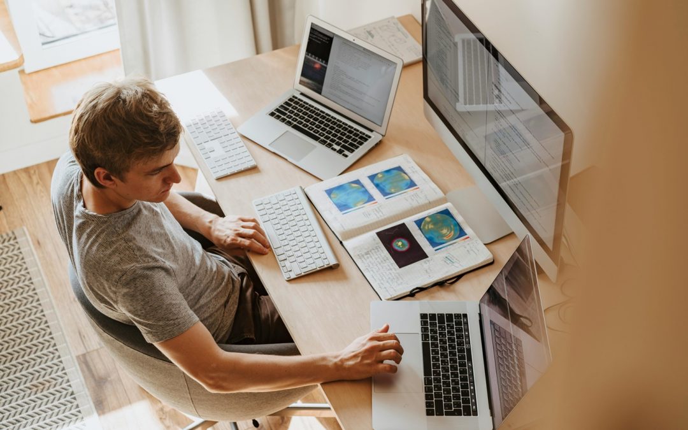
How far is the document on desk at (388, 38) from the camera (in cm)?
203.9
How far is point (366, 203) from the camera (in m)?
1.596
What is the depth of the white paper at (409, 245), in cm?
146.8
